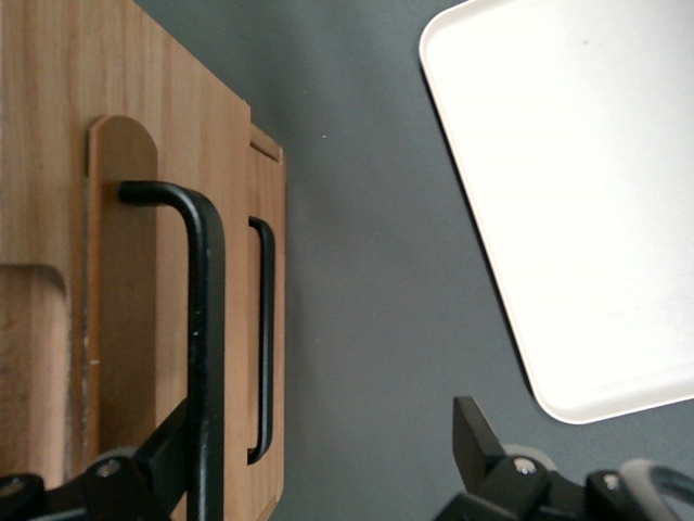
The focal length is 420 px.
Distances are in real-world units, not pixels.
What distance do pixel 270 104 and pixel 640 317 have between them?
393 mm

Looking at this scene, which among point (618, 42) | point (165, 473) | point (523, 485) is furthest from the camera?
point (618, 42)

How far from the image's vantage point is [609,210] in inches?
14.21

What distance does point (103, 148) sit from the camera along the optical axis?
0.145 meters

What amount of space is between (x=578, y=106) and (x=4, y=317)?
0.416 meters

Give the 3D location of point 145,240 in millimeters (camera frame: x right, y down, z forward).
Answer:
(-83, -8, 167)

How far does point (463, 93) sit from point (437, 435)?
31.9 cm

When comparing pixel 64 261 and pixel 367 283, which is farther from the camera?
pixel 367 283

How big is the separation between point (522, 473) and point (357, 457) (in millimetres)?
348

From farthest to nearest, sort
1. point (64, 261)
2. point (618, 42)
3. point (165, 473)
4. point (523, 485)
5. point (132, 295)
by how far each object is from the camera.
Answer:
point (618, 42) → point (132, 295) → point (64, 261) → point (165, 473) → point (523, 485)

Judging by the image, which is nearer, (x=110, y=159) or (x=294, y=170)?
(x=110, y=159)

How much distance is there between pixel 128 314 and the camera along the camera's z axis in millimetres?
156

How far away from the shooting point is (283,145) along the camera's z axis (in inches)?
16.31

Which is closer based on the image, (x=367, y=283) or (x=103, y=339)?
(x=103, y=339)

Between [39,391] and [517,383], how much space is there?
0.360m

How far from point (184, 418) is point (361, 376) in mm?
290

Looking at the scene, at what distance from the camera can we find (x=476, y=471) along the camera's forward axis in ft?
0.357

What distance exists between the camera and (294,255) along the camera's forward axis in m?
0.415

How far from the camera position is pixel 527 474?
9.2 cm

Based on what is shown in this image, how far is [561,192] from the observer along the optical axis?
368 millimetres

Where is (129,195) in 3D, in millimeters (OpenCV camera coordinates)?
(-80, -24, 150)

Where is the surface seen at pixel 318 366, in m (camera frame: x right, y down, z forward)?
(-0.033, 0.104, 0.412)

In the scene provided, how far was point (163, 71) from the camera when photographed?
0.596 ft
